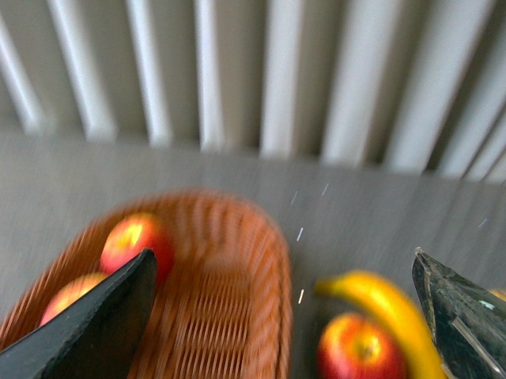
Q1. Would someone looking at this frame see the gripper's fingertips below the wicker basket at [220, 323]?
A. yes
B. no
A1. B

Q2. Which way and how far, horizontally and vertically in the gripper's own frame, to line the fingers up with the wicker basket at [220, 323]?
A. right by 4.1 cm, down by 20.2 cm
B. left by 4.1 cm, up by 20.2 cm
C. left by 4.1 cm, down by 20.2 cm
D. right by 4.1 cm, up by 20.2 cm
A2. C

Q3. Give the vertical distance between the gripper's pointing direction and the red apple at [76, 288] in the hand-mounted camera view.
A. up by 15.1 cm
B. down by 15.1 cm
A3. B

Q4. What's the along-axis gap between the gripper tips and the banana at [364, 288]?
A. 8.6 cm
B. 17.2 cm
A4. B

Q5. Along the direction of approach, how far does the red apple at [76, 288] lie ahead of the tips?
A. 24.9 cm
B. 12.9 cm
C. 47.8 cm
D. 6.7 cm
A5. B

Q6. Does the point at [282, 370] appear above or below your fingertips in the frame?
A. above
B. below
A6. B

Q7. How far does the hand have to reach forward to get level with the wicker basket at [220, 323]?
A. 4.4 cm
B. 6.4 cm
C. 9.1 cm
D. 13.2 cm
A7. D

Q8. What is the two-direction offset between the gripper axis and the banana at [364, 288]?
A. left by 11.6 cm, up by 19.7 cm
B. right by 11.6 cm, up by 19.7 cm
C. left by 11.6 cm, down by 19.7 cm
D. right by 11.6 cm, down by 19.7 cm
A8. D

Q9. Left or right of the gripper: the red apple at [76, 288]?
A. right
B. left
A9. B

